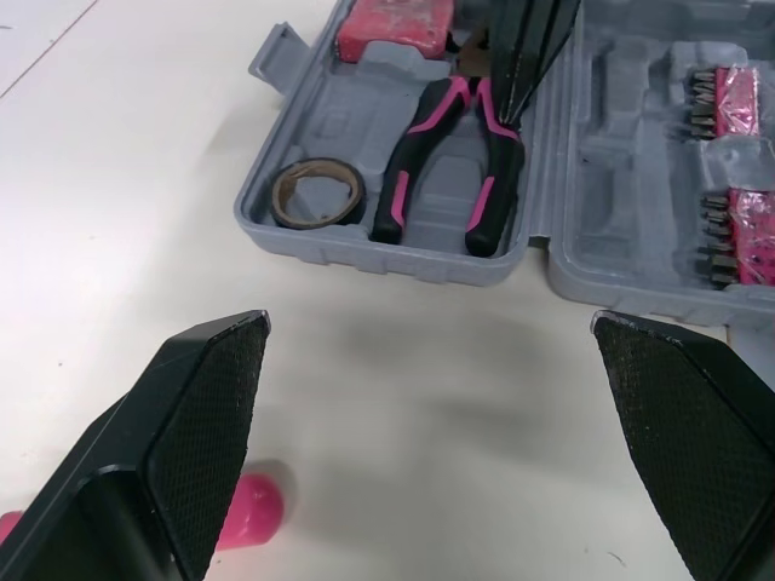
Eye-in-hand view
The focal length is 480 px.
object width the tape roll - 4 cm
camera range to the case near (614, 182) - 21 cm
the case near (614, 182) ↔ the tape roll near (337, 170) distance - 12 cm
